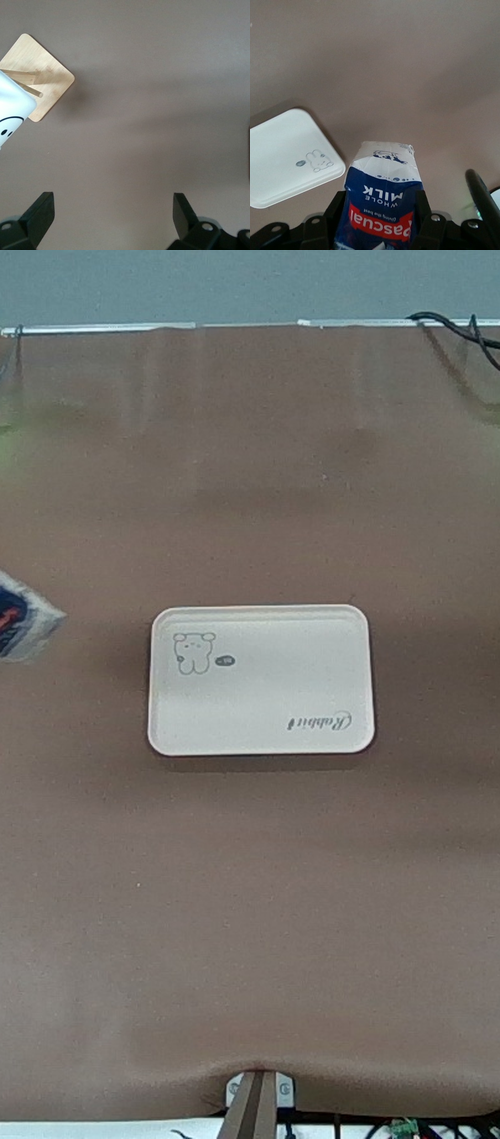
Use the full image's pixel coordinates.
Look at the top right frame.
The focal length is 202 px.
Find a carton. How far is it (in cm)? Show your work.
Position in the image: (382, 200)
Edge pixels: (346, 194), (415, 199)
Size in pixels = √((415 - 346)² + (199 - 194)²) = 69 px
Physical size ≈ 4.7 cm
Distance from the camera = focal length × physical size / size in pixels = 202 × 4.7 / 69 = 13.8 cm
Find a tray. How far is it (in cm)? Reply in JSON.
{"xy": [273, 167], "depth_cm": 51.8}
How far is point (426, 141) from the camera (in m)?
0.53
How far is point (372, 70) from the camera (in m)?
0.43
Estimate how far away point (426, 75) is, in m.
0.45
